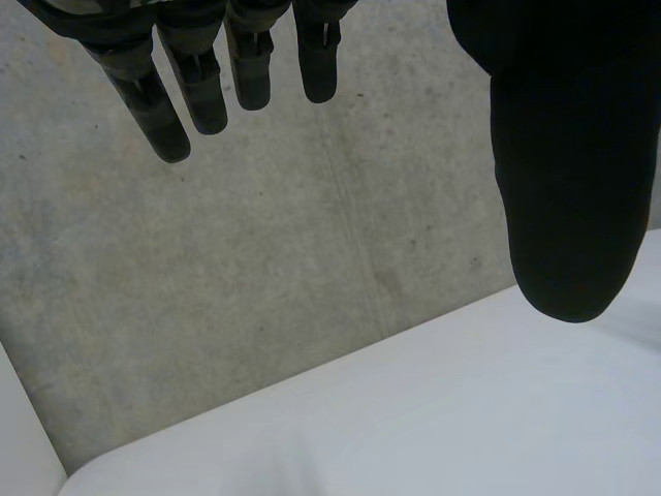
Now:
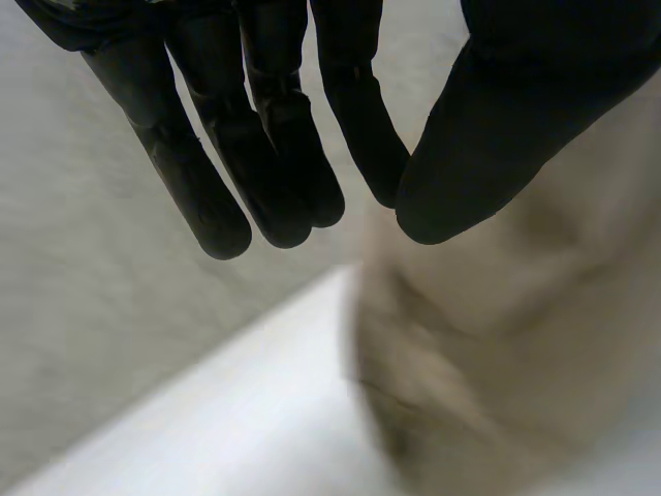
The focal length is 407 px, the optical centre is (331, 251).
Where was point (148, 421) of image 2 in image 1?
[325, 387]
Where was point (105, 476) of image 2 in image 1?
[305, 422]
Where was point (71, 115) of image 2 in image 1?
[310, 143]
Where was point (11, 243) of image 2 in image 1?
[256, 235]
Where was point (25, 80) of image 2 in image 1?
[286, 114]
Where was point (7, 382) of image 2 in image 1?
[237, 330]
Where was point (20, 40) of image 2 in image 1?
[289, 83]
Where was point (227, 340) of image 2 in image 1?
[381, 336]
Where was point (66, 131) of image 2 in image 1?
[305, 156]
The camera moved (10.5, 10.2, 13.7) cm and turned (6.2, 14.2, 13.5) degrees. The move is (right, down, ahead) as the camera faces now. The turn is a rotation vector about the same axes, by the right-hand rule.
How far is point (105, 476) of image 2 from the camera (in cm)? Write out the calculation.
Same point in image 1: (305, 422)
Lens distortion: small
Corrected for the turn = (305, 422) rotated by (-6.2, -14.2, -13.5) degrees = (248, 498)
Shift in x = 248 − 105 = 143 px
Pixels from centre = 248 − 331 = -83 px
Depth = (focal length × move right − pixels from centre × move ahead) ÷ shift = (407 × 10.5 − (-83) × 13.7) ÷ 143 = (4273.5 − (-1137.1)) ÷ 143 = 5410.6 ÷ 143 = 37.8 cm
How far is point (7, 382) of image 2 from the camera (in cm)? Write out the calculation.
Same point in image 1: (237, 330)
Lens distortion: small
Corrected for the turn = (237, 330) rotated by (-6.2, -14.2, -13.5) degrees = (148, 421)
Shift in x = 148 − 7 = 141 px
Pixels from centre = 148 − 331 = -183 px
Depth = (focal length × move right − pixels from centre × move ahead) ÷ shift = (407 × 10.5 − (-183) × 13.7) ÷ 141 = (4273.5 − (-2507.1)) ÷ 141 = 6780.6 ÷ 141 = 48.1 cm
